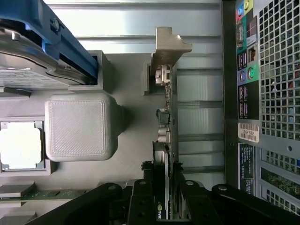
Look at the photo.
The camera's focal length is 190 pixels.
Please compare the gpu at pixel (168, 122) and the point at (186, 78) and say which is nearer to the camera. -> the gpu at pixel (168, 122)
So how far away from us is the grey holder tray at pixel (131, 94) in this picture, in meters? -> about 0.216 meters
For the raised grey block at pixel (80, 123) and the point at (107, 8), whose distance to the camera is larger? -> the point at (107, 8)
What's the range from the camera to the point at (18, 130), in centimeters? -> about 19.6 centimeters
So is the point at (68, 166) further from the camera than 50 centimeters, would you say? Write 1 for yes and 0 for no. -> 0
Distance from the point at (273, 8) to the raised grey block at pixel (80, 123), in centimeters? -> about 17.3 centimeters
